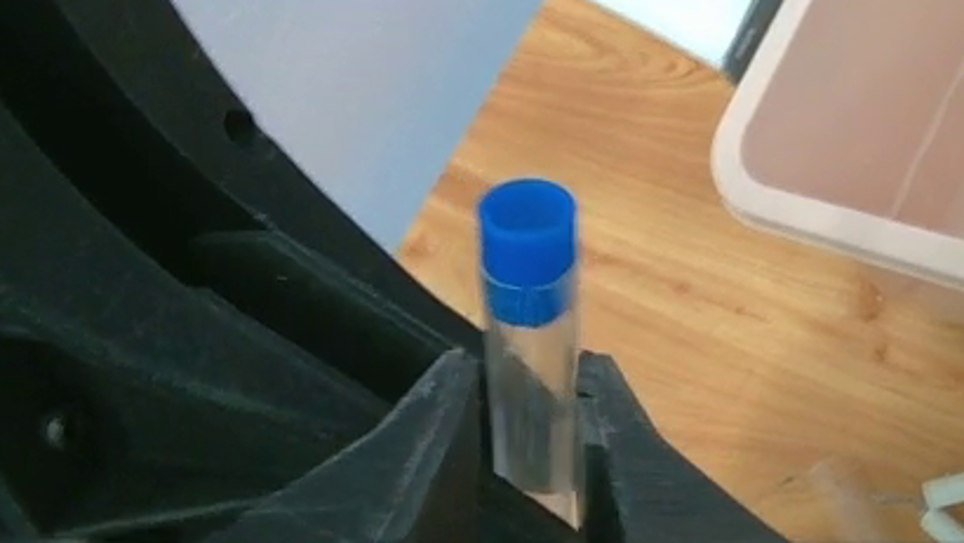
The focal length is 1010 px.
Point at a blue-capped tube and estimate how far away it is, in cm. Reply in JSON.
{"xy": [525, 208], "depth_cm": 12.8}
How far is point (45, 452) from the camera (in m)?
0.143
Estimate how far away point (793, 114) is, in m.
0.364
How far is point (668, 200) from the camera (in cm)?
55.2
